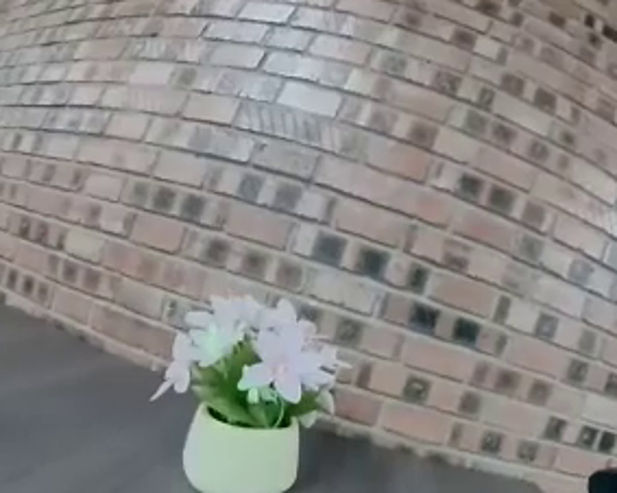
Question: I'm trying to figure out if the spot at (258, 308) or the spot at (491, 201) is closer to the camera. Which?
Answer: spot at (258, 308)

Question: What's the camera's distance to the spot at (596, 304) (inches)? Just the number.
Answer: 17.5

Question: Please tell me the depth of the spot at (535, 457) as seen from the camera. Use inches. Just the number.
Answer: 16.4

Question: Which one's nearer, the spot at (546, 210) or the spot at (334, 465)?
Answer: spot at (334, 465)

